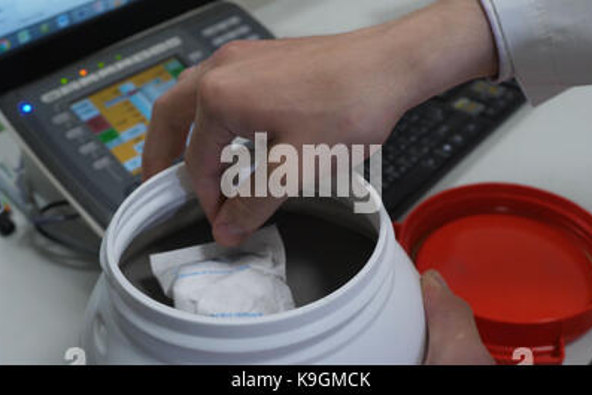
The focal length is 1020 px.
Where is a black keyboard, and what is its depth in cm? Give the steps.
Pixel: (440, 137)
Edge pixels: (383, 188), (513, 82)
Span in pixels = √((513 − 383)² + (188 − 82)²) = 168 px
Physical span ≈ 12.0 cm
Distance = focal length × physical span / span in pixels = 1020 × 12.0 / 168 = 72.9 cm
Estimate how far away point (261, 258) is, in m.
0.543
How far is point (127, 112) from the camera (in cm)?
68.7
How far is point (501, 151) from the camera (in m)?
0.744
